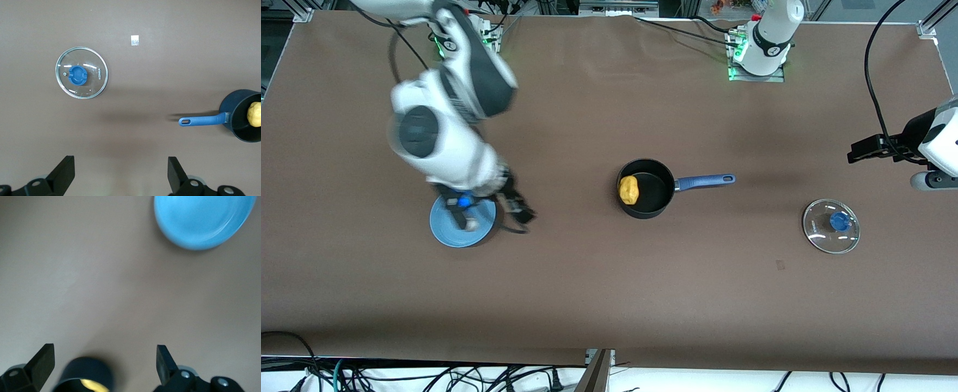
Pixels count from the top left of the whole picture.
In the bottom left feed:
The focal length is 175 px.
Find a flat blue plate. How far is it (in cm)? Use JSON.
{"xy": [205, 210], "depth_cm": 37.4}
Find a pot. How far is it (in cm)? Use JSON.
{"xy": [83, 369], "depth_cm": 43.7}
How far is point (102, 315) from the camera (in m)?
0.456
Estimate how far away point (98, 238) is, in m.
0.408
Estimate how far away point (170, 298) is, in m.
0.435
